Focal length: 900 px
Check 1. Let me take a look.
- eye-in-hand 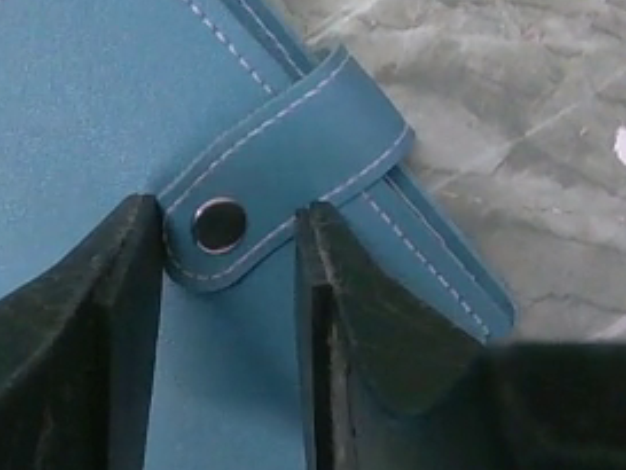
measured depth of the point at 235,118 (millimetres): 147
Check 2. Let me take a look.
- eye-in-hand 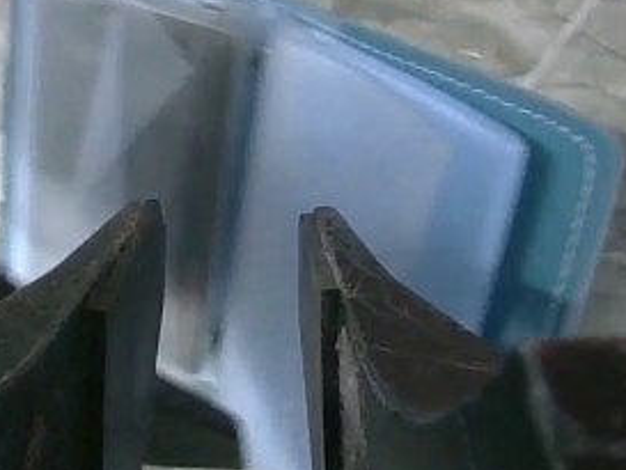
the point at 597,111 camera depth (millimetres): 158
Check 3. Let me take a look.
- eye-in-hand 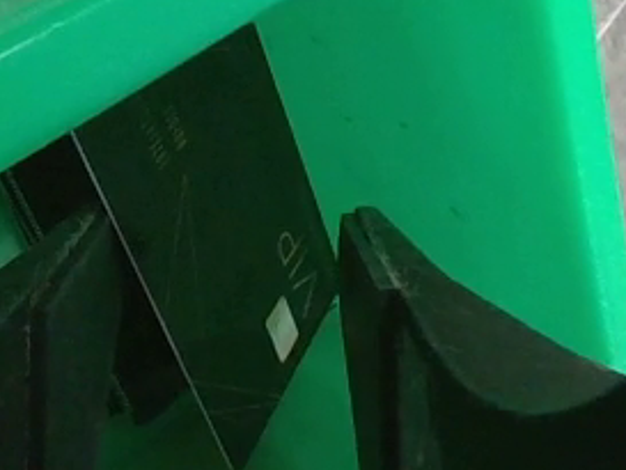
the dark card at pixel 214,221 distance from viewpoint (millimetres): 169
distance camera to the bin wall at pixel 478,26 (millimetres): 127
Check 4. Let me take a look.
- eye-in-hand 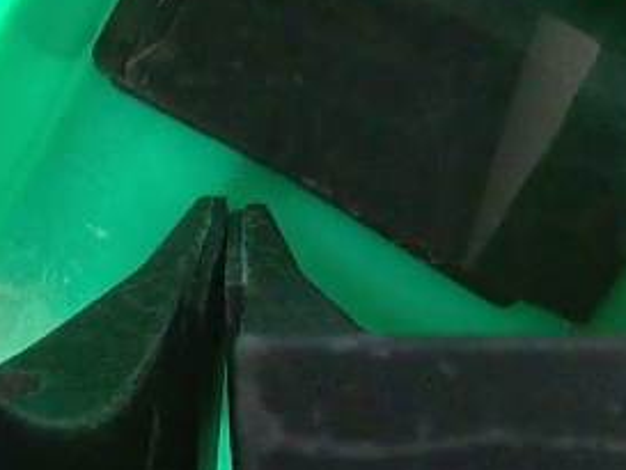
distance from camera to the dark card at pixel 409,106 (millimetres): 156
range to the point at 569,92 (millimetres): 159
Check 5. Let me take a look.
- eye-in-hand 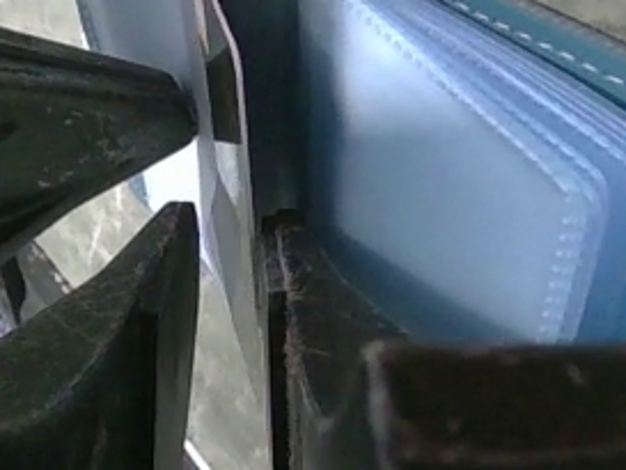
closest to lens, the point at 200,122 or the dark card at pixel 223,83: dark card at pixel 223,83
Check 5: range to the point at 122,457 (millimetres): 77
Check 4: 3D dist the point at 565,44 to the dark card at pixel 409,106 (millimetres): 29
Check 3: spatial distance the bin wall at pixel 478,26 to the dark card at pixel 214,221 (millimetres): 65
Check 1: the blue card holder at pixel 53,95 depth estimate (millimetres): 146
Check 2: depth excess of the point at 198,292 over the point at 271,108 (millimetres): 28
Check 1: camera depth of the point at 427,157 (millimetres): 165
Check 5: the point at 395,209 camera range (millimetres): 115
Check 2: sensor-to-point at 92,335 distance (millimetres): 108
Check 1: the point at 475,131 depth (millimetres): 163
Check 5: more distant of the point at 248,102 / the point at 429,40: point at 248,102
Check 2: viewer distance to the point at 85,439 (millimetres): 104
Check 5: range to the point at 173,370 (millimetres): 117
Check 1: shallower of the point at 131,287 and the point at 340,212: point at 131,287
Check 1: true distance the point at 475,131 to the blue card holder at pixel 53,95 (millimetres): 74
